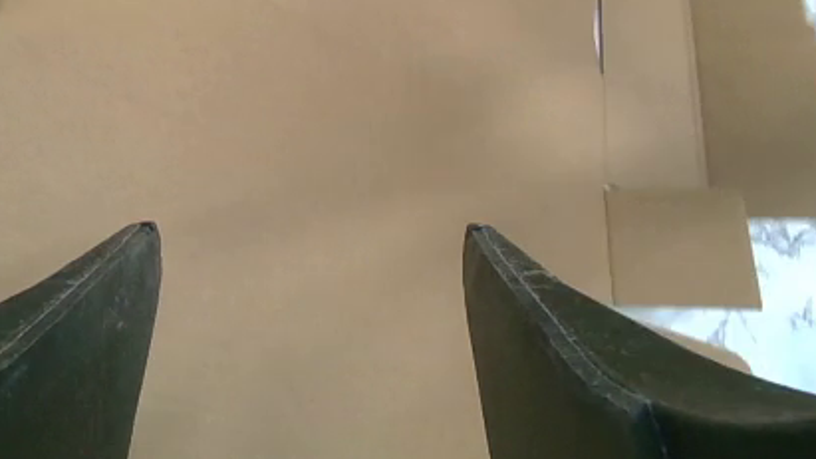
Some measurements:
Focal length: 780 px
Question: How far should the hand move laterally to line up with the box at column 290, row 12 (centimeters)? Tell me briefly.
Answer: Should be 1.2 centimetres to the left.

Question: How much reach is still needed along the approach axis to get level with the box at column 290, row 12 (centimeters)? Tell me briefly.
Answer: 13.2 centimetres.

